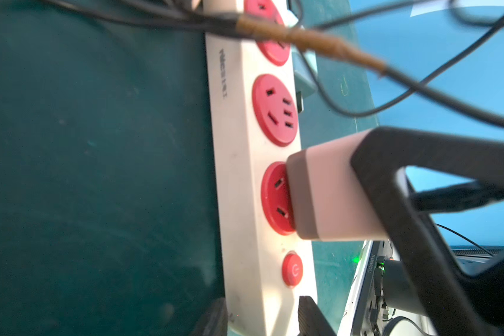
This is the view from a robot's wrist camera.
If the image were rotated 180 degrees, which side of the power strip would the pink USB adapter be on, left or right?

Left.

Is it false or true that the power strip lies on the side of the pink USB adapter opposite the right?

True.

